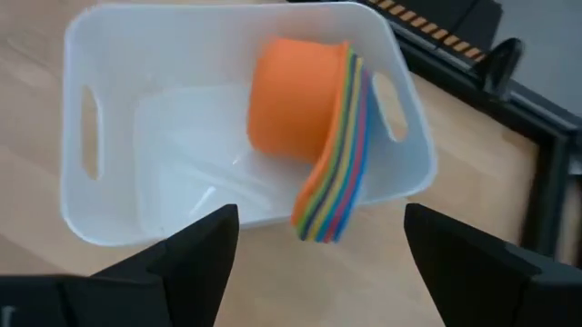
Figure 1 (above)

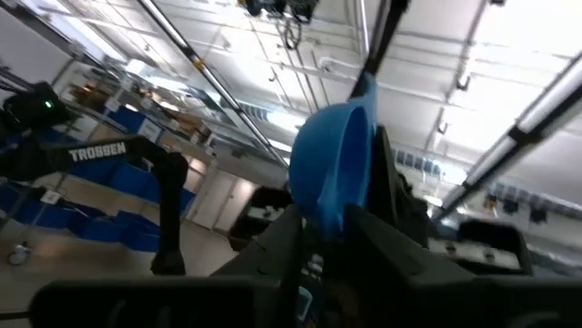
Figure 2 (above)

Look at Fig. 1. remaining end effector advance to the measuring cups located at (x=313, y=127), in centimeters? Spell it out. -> Eight centimetres.
